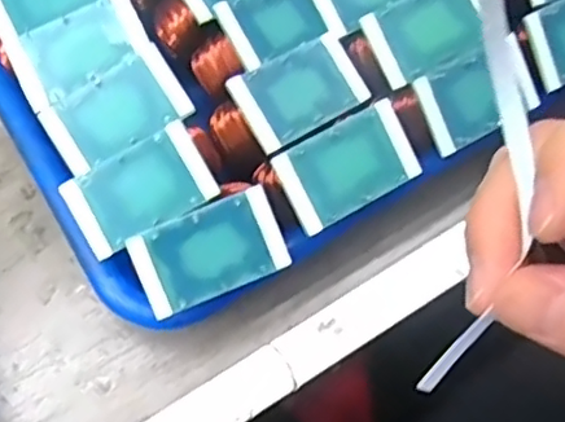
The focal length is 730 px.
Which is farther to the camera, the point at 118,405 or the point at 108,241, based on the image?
the point at 118,405

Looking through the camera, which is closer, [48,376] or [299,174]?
[299,174]

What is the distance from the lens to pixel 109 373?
28.7cm

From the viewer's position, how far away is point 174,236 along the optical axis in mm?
245

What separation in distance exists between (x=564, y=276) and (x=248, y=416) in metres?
0.148

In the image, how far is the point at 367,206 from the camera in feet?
0.864

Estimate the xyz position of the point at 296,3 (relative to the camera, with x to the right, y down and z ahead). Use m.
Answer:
(0.005, -0.083, 0.286)

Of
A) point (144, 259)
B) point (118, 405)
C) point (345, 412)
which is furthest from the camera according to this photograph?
point (345, 412)

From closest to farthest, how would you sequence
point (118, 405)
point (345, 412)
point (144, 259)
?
point (144, 259) < point (118, 405) < point (345, 412)

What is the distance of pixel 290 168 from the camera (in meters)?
0.254

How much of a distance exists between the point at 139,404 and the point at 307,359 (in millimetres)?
68

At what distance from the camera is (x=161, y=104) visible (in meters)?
0.262

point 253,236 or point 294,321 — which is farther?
point 294,321

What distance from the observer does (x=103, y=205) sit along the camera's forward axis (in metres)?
0.254

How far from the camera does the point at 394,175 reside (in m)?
0.266

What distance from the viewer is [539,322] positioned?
0.176m

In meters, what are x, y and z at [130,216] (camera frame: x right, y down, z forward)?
(-0.054, 0.002, 0.255)

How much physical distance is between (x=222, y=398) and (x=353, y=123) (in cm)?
11.8

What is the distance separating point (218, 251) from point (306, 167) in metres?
0.043

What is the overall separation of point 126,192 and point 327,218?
0.235ft

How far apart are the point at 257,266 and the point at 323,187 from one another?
0.119 ft

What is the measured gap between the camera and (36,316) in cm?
29.2

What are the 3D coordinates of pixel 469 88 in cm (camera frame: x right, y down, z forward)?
(6.9, -4.6, 27.4)
